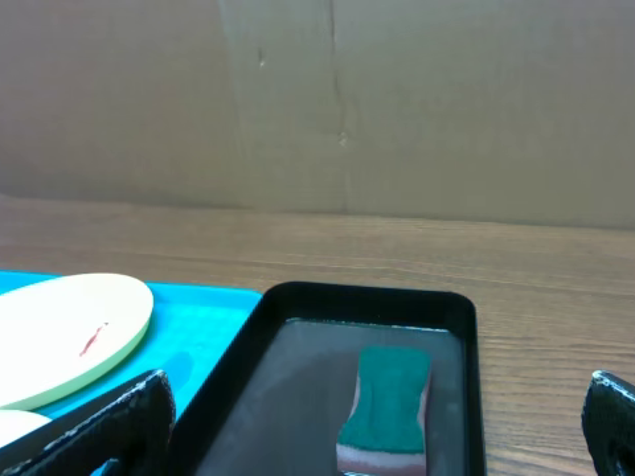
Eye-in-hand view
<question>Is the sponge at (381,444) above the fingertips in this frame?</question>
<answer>No.</answer>
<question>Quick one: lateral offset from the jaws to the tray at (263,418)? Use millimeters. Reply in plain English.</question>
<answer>Lining my fingers up with the tray at (263,418) takes a sideways move of 82 millimeters to the left.</answer>
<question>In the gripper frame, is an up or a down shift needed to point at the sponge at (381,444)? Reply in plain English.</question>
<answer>For pointing at the sponge at (381,444), the required vertical shift in the end effector's frame is down.</answer>
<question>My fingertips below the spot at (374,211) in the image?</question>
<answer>Yes.</answer>
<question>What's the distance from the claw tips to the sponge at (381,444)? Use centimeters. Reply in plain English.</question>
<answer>The distance separating the sponge at (381,444) from the fingertips is 18.6 centimeters.</answer>
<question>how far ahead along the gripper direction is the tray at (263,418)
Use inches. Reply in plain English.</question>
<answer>Measured along the approach axis, the fingertips are short of the tray at (263,418) by 6.1 inches.</answer>
